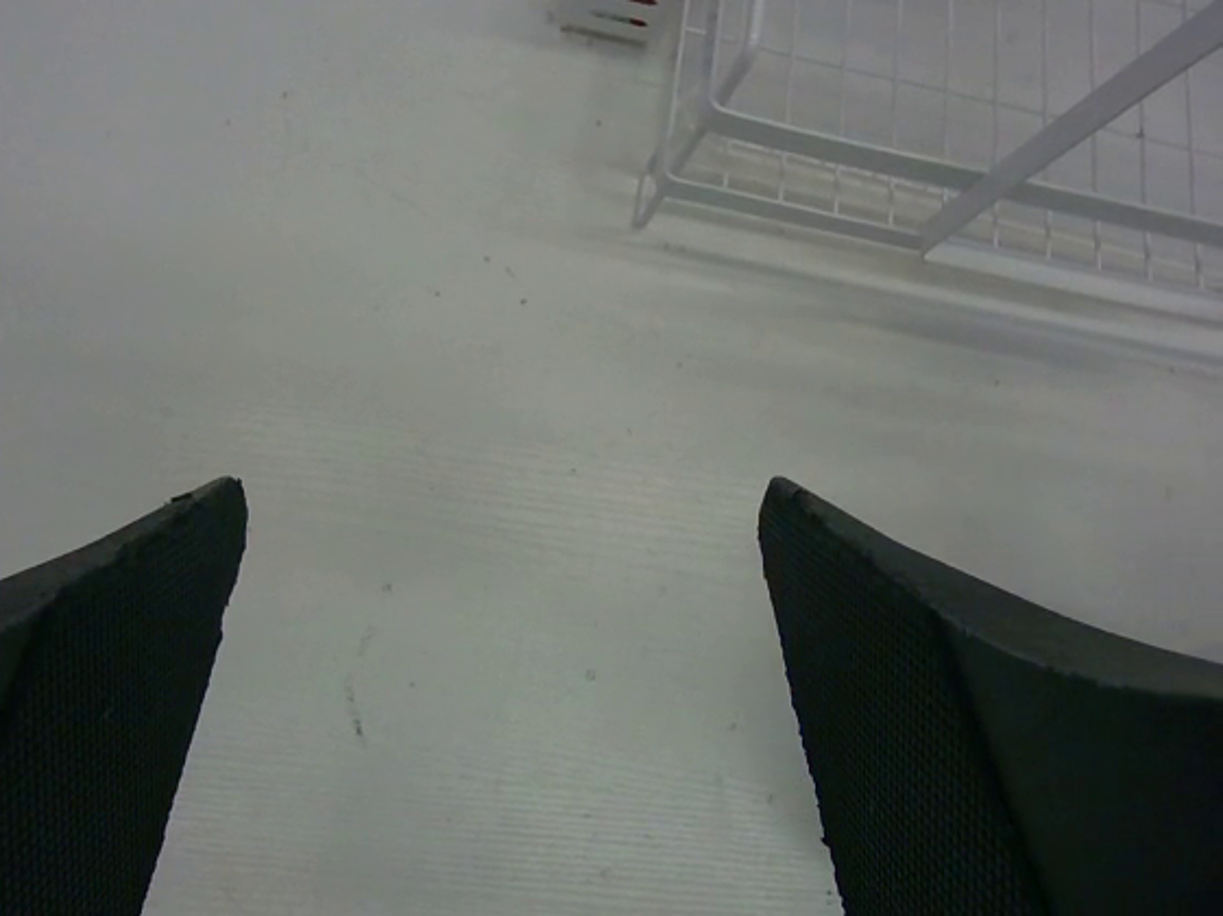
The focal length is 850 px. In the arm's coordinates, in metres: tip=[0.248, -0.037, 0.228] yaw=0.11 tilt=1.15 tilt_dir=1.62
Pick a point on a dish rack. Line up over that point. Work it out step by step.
Dish rack: pixel (940, 64)
Going straight down, the gripper lands at: (443, 612)
Error right in the image ≈ 0.255 m
Error up in the image ≈ 0.288 m
Image right, in the arm's axes = (cos(yaw), sin(yaw)) = (cos(0.11), sin(0.11)) = (0.994, 0.110)
Image up, in the arm's axes = (-sin(yaw), cos(yaw)) = (-0.110, 0.994)
Move = error right × image right + error up × image up = 0.255 × (0.994, 0.110) + 0.288 × (-0.110, 0.994) = (0.222, 0.314) m
New position = tip + move = (0.248, -0.037) + (0.222, 0.314) = (0.470, 0.277) m
Distance to move = √(0.222² + 0.314²) = 0.385 m
Lined up already (within 0.02 m)? 0.385 ≥ 0.02, so no
